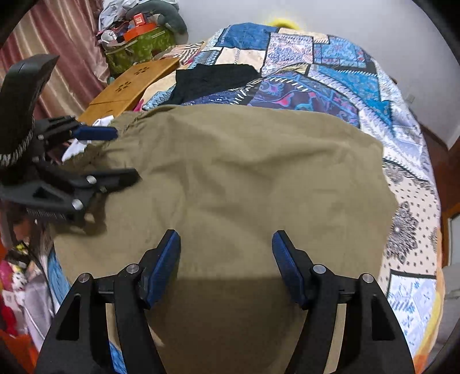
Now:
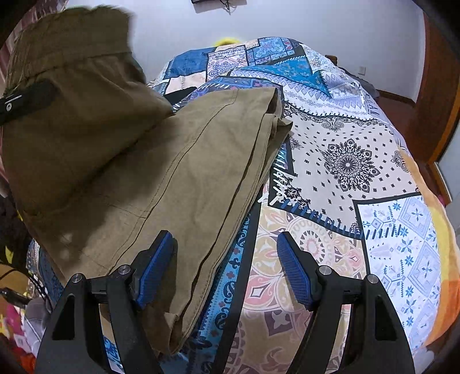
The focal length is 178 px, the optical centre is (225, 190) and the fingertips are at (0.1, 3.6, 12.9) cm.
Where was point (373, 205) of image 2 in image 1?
[402, 278]
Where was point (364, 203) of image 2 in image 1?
[396, 274]
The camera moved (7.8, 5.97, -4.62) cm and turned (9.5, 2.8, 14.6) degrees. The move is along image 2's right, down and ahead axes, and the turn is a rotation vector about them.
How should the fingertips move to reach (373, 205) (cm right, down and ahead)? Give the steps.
Match in image 1: (402, 278)
Lens distortion: too large to triangulate
Depth ≈ 17.0 cm
Right of the camera ≈ 19.3 cm
Down from the camera ≈ 1.9 cm
From the fingertips = (right, down, depth) - fingertips = (19.3, 1.9, 17.0) - (0.1, 3.6, 12.9) = (19.2, -1.7, 4.1) cm
Would closing now pinch that exact spot? no
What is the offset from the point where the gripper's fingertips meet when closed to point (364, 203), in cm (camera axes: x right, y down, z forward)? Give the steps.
Match in image 1: (396, 274)
Lens distortion: too large to triangulate
Depth ≈ 17.9 cm
Right of the camera ≈ 18.1 cm
Down from the camera ≈ 1.6 cm
From the fingertips = (right, down, depth) - fingertips = (18.1, 1.6, 17.9) - (0.1, 3.6, 12.9) = (18.0, -2.0, 5.0) cm
Would closing now pinch that exact spot? no
